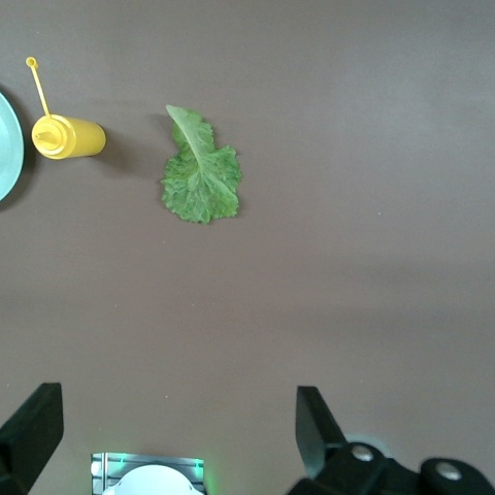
With respect to the fingers, the yellow squeeze bottle at <59, 136> is located on the left.
The green lettuce leaf at <201, 179> is located 429 mm from the end effector's fingertips.
In image space, the end effector points at the yellow squeeze bottle at <59, 136> after moving up.
The gripper's remaining advance to be level with the yellow squeeze bottle at <59, 136> is 279 mm.
